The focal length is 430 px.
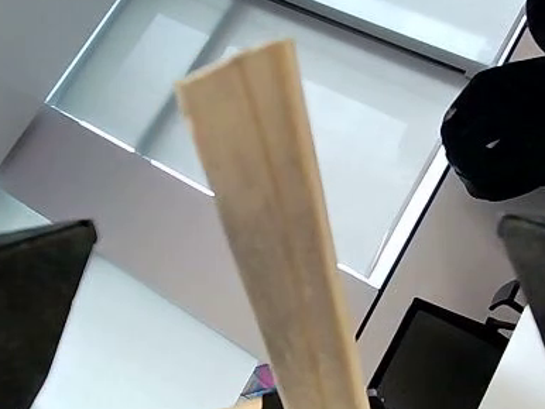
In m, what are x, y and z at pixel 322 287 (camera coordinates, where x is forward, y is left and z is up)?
(0.084, -0.010, -0.016)

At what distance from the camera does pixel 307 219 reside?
0.076m

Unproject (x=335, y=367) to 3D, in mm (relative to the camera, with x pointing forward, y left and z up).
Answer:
(103, -15, -40)

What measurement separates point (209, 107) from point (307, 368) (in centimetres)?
6.8

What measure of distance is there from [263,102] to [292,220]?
0.021 m

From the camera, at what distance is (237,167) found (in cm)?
7.1

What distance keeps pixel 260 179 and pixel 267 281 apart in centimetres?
2.2

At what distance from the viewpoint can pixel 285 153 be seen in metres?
0.070

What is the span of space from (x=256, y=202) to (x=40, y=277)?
3.8 cm

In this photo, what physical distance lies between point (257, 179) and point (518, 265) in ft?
0.186

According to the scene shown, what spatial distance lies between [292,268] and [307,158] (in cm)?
2.2

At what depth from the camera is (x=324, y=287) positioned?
0.274ft

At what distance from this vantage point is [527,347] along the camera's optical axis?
2.057ft

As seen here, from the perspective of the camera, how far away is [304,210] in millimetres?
75

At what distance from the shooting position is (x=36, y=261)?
7.0cm

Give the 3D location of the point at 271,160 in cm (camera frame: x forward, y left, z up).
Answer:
(7.1, 0.0, 0.7)

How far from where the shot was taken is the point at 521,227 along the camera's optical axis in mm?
83

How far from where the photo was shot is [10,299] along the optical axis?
64mm
